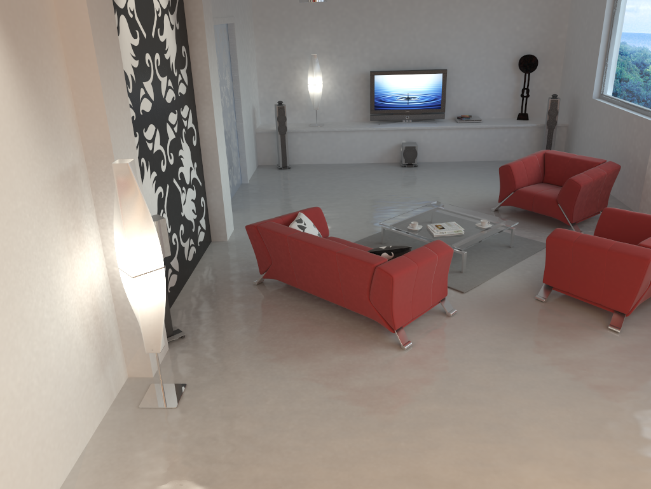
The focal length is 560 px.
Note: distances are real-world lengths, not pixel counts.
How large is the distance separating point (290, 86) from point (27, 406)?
833cm

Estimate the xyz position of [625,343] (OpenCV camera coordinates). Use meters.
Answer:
(2.47, 0.81, 4.64)

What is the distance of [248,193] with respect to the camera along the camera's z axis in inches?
346

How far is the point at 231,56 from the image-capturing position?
8559 mm

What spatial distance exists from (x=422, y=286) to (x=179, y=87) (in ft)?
10.5

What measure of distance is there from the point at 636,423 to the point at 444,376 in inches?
51.3

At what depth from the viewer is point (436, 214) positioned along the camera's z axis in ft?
22.2

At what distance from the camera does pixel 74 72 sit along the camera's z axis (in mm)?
3539

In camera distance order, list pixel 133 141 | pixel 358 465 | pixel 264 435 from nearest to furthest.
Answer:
pixel 358 465 < pixel 264 435 < pixel 133 141

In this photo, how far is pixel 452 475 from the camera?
133 inches

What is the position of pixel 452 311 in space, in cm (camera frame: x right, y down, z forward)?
(116, 61, 515)

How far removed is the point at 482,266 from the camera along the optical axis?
6069 mm

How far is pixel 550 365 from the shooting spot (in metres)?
4.39

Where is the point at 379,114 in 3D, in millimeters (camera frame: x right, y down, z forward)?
(1016, -2431, 10543)

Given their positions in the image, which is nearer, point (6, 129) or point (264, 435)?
point (6, 129)

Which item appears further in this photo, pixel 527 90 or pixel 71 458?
pixel 527 90

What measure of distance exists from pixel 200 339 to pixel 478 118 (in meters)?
7.31

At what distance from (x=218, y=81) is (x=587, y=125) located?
595cm

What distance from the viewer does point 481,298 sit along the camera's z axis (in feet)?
17.8

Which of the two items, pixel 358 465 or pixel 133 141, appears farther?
pixel 133 141

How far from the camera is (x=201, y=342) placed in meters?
4.85

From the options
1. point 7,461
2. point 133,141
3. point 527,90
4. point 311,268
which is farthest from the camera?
point 527,90

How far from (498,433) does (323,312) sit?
80.3 inches
